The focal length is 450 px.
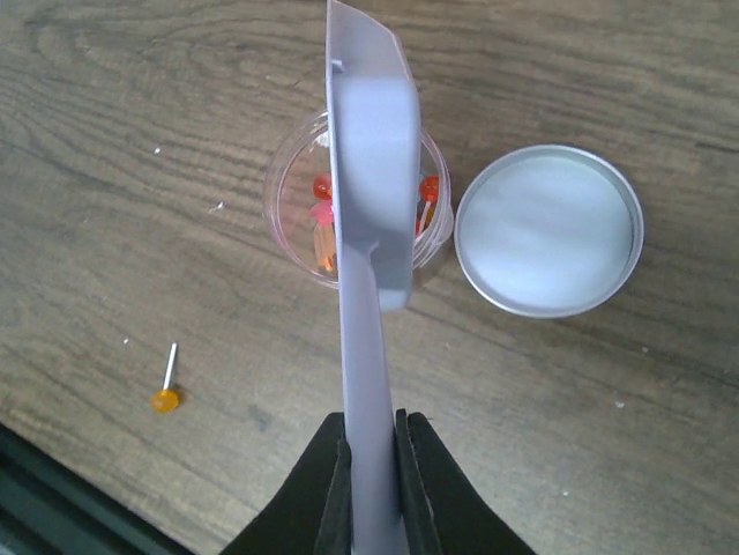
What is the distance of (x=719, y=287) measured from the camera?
7.97 inches

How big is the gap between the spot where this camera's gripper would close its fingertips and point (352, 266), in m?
0.042

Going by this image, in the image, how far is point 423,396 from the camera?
0.767 feet

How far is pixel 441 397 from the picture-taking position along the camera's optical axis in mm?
231

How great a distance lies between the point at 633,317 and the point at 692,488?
7.7 cm

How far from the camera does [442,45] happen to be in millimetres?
257

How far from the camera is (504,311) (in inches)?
8.98

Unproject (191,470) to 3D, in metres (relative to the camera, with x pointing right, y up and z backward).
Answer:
(-0.105, -0.115, -0.267)

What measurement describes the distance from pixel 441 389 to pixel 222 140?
0.207 meters

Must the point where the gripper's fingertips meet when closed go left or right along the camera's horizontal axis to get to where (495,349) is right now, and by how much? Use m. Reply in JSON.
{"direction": "right", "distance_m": 0.063}

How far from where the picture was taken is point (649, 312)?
0.209 meters

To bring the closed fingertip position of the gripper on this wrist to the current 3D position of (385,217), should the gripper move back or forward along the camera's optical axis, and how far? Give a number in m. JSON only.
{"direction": "forward", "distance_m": 0.030}

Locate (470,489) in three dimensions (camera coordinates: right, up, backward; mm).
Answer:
(14, -30, -62)

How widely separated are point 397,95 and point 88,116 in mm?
313

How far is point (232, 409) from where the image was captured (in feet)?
0.866

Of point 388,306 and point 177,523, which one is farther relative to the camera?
point 177,523

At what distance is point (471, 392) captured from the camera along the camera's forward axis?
22.7 cm

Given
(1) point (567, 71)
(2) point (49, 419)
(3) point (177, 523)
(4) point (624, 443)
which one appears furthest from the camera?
(2) point (49, 419)

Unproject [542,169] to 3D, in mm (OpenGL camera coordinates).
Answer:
(89, 55, -229)

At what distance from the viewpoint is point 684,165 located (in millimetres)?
213

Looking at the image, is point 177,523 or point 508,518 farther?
point 177,523

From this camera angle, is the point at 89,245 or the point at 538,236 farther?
the point at 89,245

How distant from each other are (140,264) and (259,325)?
99 millimetres

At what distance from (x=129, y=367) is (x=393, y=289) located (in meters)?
0.222

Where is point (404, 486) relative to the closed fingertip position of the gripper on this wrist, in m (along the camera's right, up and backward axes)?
(0.004, 0.003, 0.028)

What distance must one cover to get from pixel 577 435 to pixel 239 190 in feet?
0.764

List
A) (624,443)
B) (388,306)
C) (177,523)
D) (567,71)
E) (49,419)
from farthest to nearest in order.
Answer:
(49,419), (177,523), (567,71), (624,443), (388,306)
